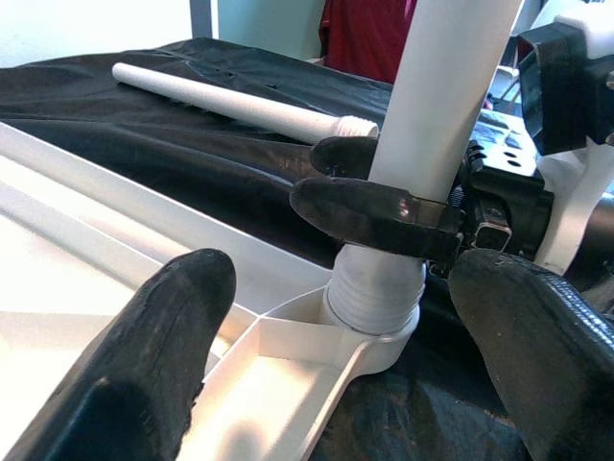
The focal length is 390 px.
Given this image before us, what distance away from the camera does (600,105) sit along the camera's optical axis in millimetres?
130

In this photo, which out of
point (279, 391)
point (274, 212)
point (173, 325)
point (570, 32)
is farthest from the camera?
point (274, 212)

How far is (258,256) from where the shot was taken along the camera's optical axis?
0.248m

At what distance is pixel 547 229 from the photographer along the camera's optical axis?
0.160 m

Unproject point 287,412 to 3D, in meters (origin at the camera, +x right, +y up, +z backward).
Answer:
(-0.012, -0.087, -0.186)

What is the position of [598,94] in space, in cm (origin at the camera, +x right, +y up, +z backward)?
(9.4, 4.5, -12.9)

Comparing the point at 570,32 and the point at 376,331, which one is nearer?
the point at 570,32

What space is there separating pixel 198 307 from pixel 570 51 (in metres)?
0.143

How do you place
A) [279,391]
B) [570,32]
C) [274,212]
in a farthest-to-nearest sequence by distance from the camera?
1. [274,212]
2. [279,391]
3. [570,32]

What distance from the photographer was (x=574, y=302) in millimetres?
67

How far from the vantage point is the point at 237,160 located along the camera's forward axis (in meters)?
0.378

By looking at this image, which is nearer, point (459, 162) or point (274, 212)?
point (459, 162)

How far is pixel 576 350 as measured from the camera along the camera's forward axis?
2.41 inches

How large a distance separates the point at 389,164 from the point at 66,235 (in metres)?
0.217

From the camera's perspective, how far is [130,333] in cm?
6.2

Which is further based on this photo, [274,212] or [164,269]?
[274,212]

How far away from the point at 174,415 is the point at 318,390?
141mm

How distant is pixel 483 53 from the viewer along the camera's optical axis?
0.145 meters

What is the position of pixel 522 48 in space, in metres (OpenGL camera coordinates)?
(0.079, 0.068, -0.146)

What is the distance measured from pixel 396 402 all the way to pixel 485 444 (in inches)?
1.76

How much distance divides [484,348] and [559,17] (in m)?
0.127

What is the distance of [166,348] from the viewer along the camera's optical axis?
0.065 meters

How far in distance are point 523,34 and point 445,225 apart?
0.077m
